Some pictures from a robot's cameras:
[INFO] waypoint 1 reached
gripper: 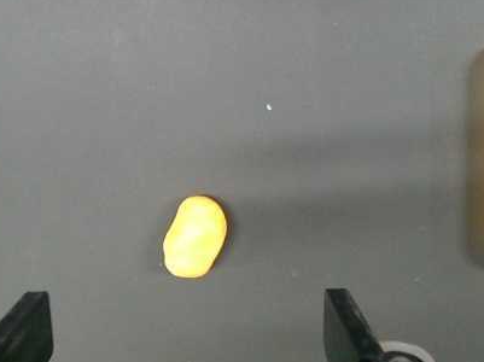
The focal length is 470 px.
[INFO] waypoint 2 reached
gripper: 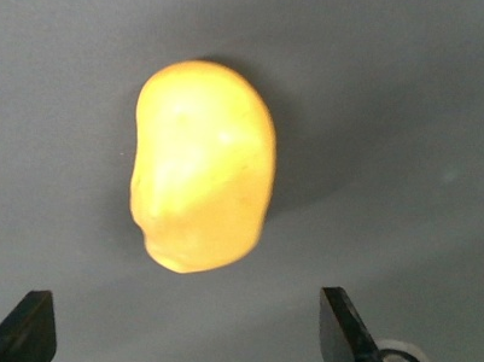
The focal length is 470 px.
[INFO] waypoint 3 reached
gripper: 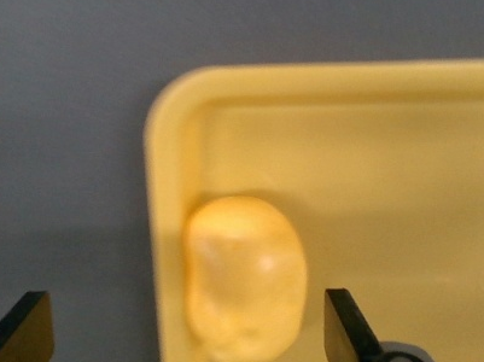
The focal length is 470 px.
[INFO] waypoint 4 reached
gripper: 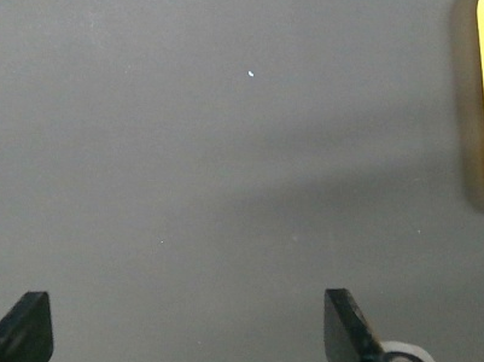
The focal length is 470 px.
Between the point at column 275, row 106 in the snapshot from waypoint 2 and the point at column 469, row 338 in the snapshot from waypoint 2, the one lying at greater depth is the point at column 469, row 338 in the snapshot from waypoint 2.
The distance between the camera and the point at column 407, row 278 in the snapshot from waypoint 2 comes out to 0.268 m.
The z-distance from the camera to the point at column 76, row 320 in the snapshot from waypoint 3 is 0.290 m.
